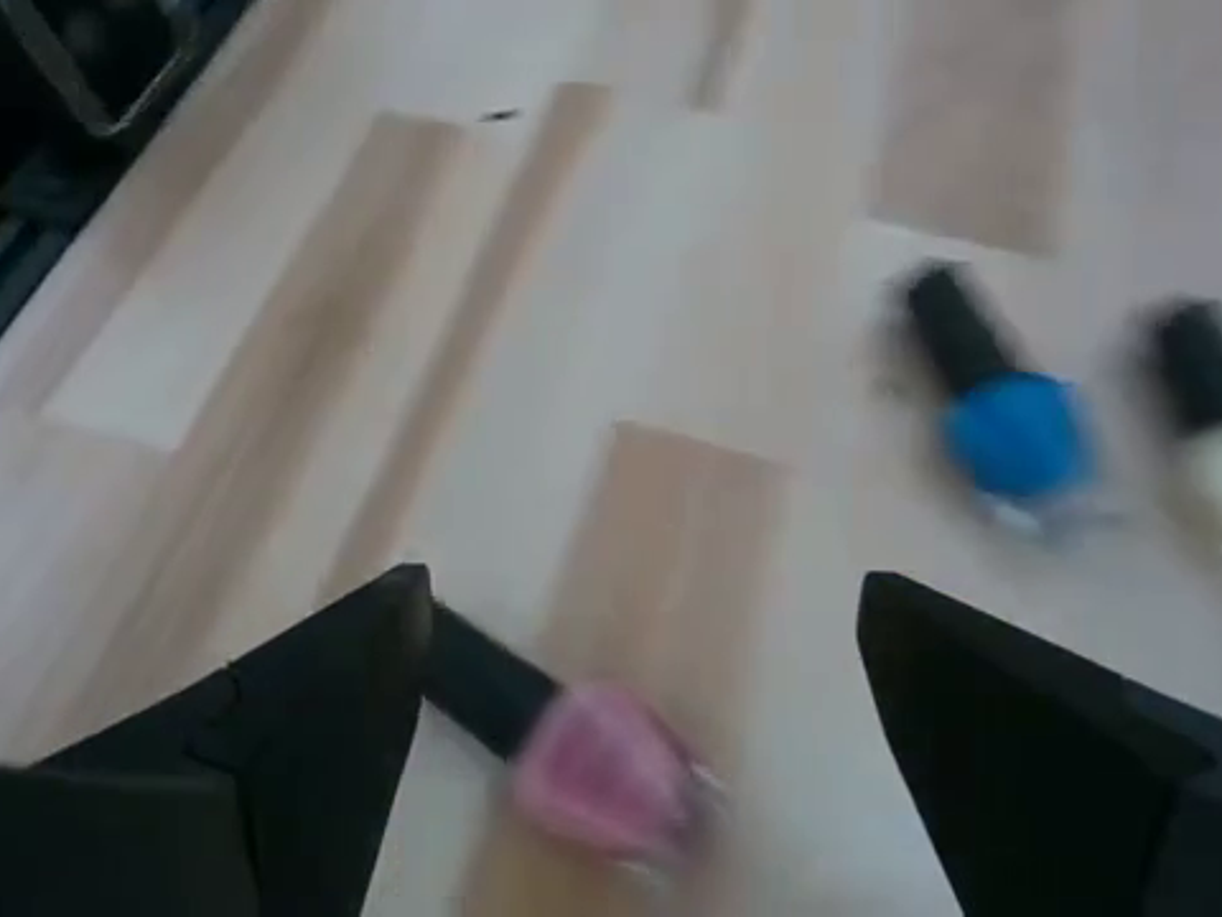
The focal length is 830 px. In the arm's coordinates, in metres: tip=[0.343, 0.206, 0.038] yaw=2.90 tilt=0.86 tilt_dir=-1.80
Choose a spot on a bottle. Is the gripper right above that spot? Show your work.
Bottle: pixel (581, 765)
Going straight down, the gripper lands at: (632, 690)
Error right in the picture: about -0.009 m
Error up in the picture: about -0.015 m
Picture right, in the arm's axes = (cos(yaw), sin(yaw)) = (cos(2.90), sin(2.90)) = (-0.971, 0.239)
Picture up, in the arm's axes = (-sin(yaw), cos(yaw)) = (-0.239, -0.971)
Move = error right * picture right + error up * picture up = -0.009 * (-0.971, 0.239) + (-0.015) * (-0.239, -0.971) = (0.012, 0.012) m
Target = tip + move = (0.343, 0.206) + (0.012, 0.012) = (0.355, 0.218) m
Length of the move = sqrt(0.012^2 + 0.012^2) = 0.017 m
Lined up (within 0.02 m)? 0.017 < 0.02, so yes
